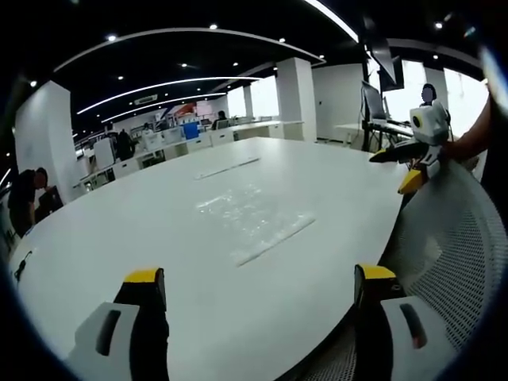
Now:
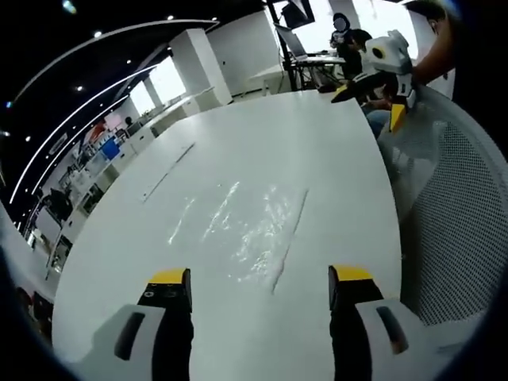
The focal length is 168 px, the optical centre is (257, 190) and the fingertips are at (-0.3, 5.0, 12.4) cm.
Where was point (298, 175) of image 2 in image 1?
[317, 207]
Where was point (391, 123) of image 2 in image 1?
[403, 184]
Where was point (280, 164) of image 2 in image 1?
[309, 196]
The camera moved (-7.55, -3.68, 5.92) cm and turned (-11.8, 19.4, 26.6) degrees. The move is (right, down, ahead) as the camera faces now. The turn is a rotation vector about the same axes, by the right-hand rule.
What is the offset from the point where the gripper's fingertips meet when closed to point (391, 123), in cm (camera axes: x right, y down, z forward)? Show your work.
Same point in image 1: (403, 184)
Lens distortion: too large to triangulate
Estimated depth ≈ 16.6 cm
Right of the camera ≈ 18.8 cm
Down from the camera ≈ -9.4 cm
Offset = (right, down, depth) − fingertips = (18.8, -9.4, 16.6) − (-0.3, 5.0, 12.4) = (19.1, -14.4, 4.2) cm
Would the fingertips close on that exact spot? no
